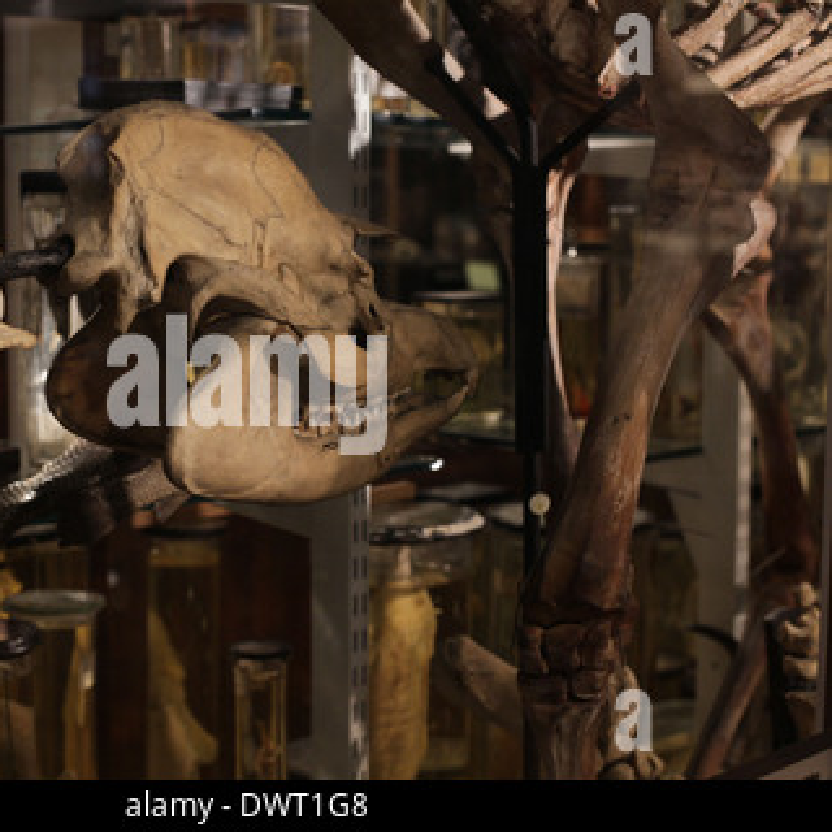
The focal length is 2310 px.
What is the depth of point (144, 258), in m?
1.894
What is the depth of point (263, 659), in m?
2.641
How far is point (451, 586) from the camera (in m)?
2.693
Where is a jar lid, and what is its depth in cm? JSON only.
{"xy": [516, 516], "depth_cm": 282.9}
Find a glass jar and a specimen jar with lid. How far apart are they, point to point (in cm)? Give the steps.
Glass jar: at (37, 323), depth ≈ 254.5 cm
Specimen jar with lid: at (417, 635), depth ≈ 266.8 cm
Offset in the image plane ≈ 55.7 cm
Depth offset = 266.8 - 254.5 = 12.3 cm
Total distance = sqrt(offset in the image plane^2 + depth offset^2) = sqrt(55.7^2 + 12.3^2) = 57.0 cm
